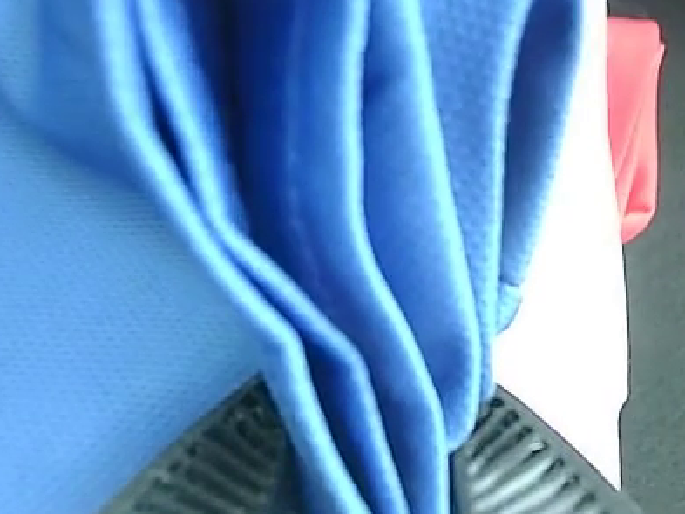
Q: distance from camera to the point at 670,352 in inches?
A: 10.7 in
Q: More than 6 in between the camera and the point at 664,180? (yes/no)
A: yes
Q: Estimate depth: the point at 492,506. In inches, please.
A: 3.6 in
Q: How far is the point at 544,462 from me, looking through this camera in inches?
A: 3.8 in
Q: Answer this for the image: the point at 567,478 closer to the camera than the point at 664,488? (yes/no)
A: yes
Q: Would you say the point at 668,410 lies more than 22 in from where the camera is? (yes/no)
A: no
